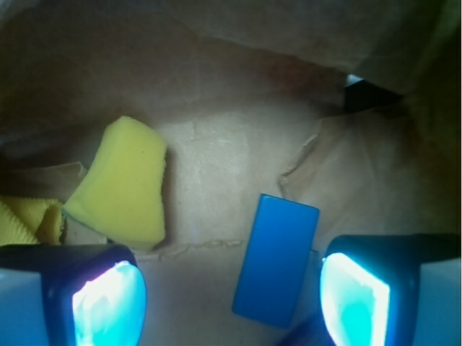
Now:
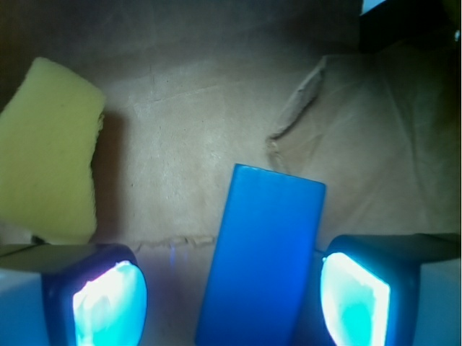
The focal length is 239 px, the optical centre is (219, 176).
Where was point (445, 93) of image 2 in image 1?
[400, 146]
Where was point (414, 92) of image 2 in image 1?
[379, 144]
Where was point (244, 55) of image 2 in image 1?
[262, 110]
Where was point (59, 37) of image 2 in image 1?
[125, 90]
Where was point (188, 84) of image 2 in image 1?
[221, 129]
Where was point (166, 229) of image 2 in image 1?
[207, 235]
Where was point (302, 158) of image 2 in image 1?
[301, 187]
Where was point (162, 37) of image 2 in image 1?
[204, 94]
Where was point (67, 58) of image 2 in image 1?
[129, 105]
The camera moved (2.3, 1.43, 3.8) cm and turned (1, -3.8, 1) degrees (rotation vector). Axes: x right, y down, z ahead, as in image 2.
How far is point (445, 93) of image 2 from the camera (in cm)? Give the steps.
Same point in image 1: (400, 146)
Lens distortion: too large to triangulate
Depth by eye ~ 7.5 cm
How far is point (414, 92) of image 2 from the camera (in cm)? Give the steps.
Same point in image 1: (379, 144)
Lens distortion: too large to triangulate
Depth by eye ~ 8.2 cm
